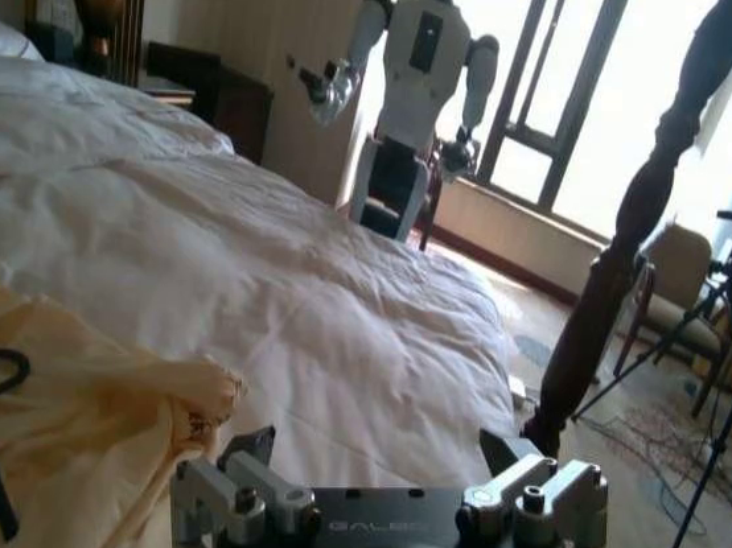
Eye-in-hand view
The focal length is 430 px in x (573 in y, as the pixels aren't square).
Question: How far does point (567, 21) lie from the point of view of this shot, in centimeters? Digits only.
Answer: 391.4

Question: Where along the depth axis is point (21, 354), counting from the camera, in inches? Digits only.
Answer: 19.2

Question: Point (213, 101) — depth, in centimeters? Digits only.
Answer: 256.4

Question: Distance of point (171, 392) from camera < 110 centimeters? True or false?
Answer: true

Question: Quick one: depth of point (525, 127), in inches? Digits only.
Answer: 160.7

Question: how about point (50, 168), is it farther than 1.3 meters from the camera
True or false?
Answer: false

